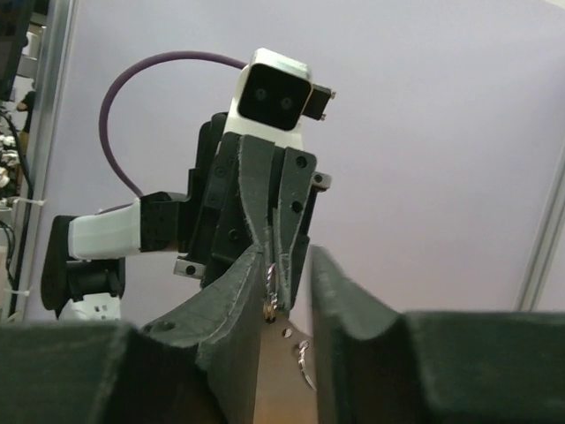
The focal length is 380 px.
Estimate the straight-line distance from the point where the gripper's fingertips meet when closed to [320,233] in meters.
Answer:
0.597

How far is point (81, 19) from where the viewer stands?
60.1cm

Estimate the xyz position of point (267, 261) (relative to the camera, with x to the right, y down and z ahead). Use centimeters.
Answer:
(-0.7, 2.3, 17.8)

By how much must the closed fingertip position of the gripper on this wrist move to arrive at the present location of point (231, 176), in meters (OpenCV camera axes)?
(-0.027, -0.039, 0.083)

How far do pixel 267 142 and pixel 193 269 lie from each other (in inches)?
3.60

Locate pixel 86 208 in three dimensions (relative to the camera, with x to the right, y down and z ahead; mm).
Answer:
(-335, -7, 651)

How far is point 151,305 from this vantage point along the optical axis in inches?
27.74

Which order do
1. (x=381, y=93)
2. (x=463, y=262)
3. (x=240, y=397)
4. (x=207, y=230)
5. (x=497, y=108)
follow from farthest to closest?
(x=463, y=262) > (x=497, y=108) > (x=381, y=93) > (x=207, y=230) > (x=240, y=397)

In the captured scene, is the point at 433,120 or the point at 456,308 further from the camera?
the point at 456,308

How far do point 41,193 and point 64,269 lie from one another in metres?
0.216

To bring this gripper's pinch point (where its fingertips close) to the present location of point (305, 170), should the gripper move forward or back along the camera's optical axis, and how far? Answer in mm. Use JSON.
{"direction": "forward", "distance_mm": 84}

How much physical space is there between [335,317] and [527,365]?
51 mm

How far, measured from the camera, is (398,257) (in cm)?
78.3

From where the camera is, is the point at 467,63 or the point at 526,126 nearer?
the point at 467,63

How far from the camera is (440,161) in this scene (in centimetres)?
76.4

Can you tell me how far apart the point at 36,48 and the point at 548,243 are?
1.048 meters

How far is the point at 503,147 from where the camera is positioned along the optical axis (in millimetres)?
786

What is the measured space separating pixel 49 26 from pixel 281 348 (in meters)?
0.660

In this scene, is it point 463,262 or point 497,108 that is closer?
point 497,108

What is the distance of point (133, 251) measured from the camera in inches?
15.44

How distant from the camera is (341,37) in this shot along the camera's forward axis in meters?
0.682

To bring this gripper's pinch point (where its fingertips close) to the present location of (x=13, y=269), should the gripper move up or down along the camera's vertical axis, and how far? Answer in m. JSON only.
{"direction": "down", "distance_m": 0.078}

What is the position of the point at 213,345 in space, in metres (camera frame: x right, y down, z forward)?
(-0.011, 0.022, 0.061)

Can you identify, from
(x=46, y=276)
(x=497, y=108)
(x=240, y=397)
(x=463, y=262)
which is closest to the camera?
(x=240, y=397)

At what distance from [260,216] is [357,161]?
559 millimetres

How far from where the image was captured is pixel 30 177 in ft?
2.011

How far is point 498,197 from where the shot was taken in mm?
804
